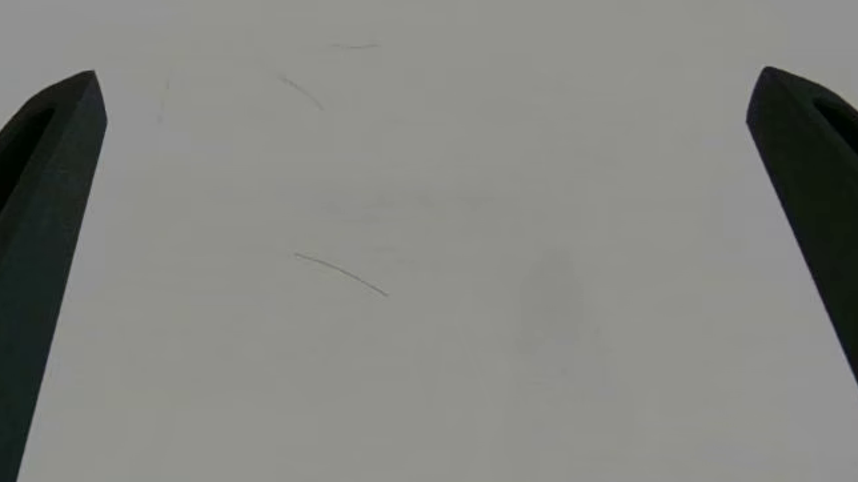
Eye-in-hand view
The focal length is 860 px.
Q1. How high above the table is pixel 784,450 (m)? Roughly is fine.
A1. 0.00

